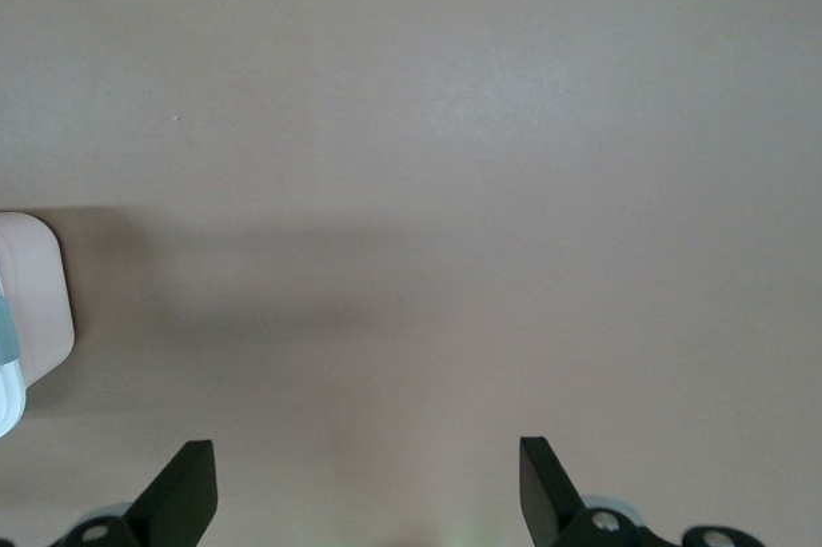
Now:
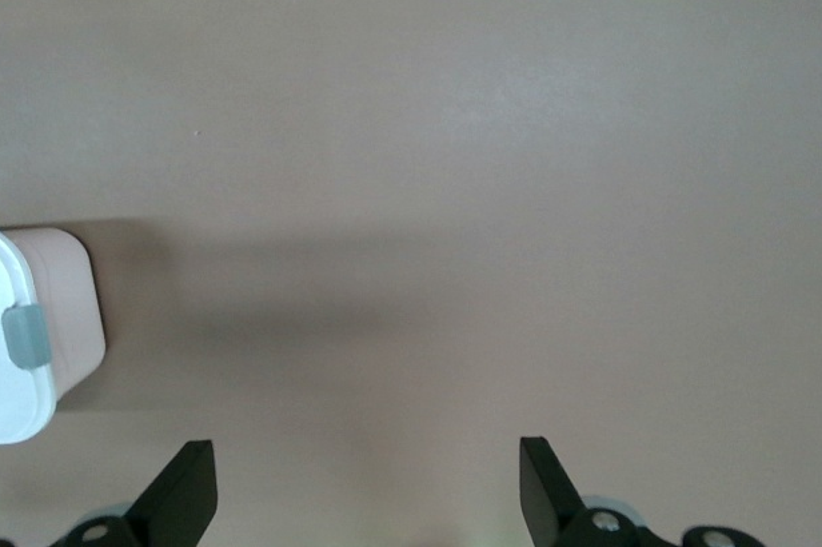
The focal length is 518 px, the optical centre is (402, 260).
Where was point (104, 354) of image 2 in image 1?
[73, 346]
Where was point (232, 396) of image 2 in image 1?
[208, 391]
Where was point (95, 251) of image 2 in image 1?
[65, 239]
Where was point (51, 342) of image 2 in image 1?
[18, 336]
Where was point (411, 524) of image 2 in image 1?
[388, 522]
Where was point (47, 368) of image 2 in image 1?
[15, 364]
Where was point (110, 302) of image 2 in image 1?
[80, 292]
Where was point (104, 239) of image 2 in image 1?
[75, 226]
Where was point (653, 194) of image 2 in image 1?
[637, 195]
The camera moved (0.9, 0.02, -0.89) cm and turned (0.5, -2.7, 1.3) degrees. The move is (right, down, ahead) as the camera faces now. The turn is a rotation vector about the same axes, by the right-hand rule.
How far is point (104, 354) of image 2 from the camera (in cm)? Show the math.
Match in image 1: (73, 346)
Lens distortion: small
With the camera's turn undone = (73, 346) rotated by (-0.5, 2.7, -1.3) degrees = (108, 355)
Shift in x = 108 − 104 = 4 px, too small to triangulate
Depth ≈ 68.3 cm
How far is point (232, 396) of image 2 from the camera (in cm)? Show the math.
Match in image 1: (208, 391)
Lens distortion: small
With the camera's turn undone = (208, 391) rotated by (-0.5, 2.7, -1.3) degrees = (238, 398)
Shift in x = 238 − 232 = 6 px, too small to triangulate
Depth ≈ 68.3 cm
